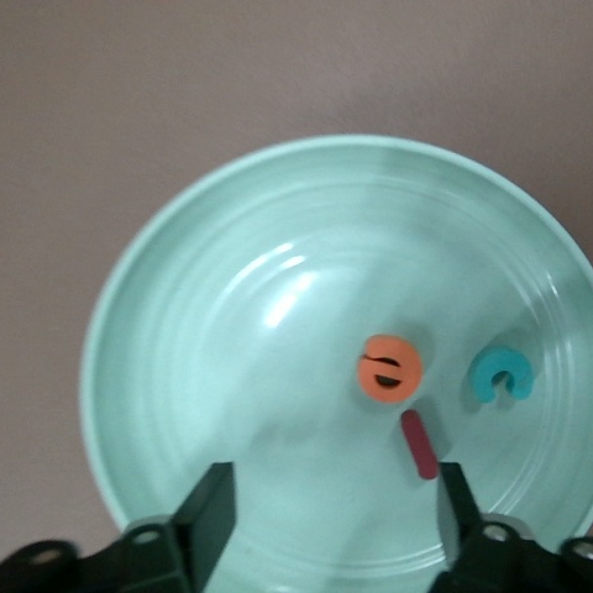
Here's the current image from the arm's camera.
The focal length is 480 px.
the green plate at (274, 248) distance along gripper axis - 0.024 m.
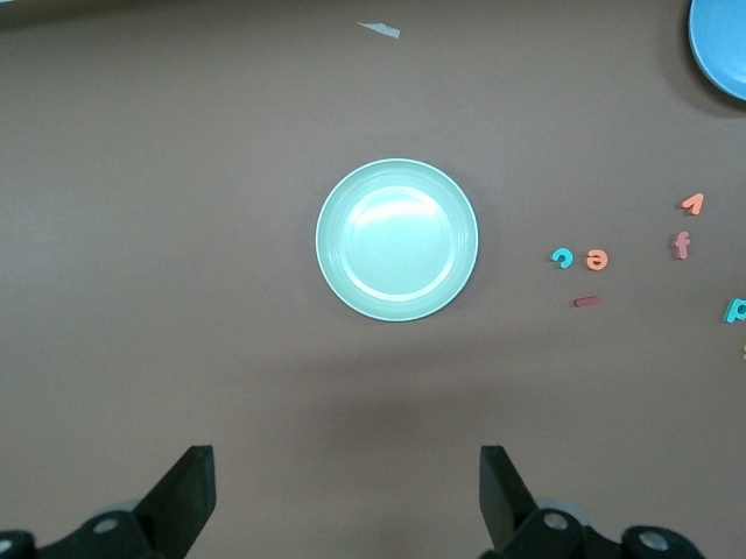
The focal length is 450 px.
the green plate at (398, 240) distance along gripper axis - 0.411 m.
